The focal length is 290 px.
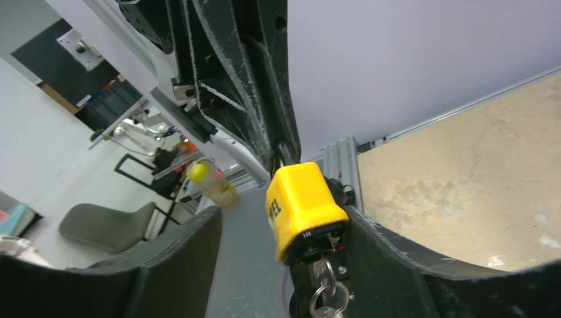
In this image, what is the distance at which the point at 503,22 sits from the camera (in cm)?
56.0

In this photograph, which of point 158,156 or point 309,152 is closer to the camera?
point 309,152

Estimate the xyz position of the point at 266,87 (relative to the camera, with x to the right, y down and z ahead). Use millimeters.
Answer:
(-11, -42, 162)

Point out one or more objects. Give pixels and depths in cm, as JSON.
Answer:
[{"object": "padlock", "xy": [301, 202], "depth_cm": 12.3}, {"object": "silver key", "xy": [321, 273], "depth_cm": 12.9}]

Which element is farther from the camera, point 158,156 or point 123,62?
point 158,156

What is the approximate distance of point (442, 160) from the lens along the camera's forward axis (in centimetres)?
56.6

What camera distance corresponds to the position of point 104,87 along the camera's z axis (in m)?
1.019

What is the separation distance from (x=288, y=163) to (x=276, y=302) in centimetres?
48.8

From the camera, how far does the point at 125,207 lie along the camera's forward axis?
2.559 metres

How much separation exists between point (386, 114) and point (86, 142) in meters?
2.668

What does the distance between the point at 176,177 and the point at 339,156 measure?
4.613 ft

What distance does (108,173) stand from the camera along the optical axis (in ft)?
8.335

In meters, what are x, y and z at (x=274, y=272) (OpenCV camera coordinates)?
(-0.025, 0.235, 0.615)

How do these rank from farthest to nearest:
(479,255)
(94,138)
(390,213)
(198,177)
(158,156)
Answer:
(158,156) > (94,138) > (198,177) > (390,213) > (479,255)

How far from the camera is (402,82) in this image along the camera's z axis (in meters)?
0.664

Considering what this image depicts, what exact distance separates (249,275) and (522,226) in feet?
1.701

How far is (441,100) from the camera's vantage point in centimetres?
67.9

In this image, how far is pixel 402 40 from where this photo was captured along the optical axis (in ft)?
1.986
